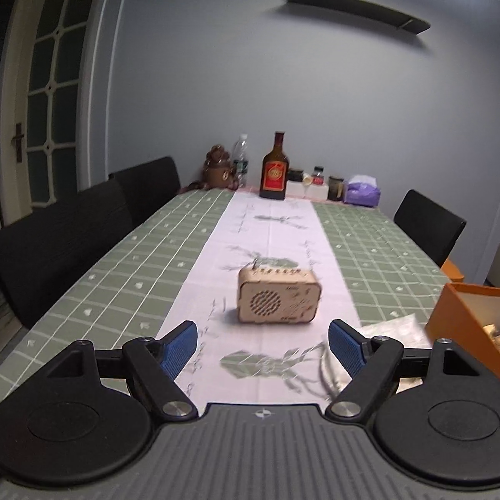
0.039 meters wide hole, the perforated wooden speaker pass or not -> No
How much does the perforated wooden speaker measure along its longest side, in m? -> ~0.114 meters
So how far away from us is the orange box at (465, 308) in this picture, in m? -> ~0.283 meters
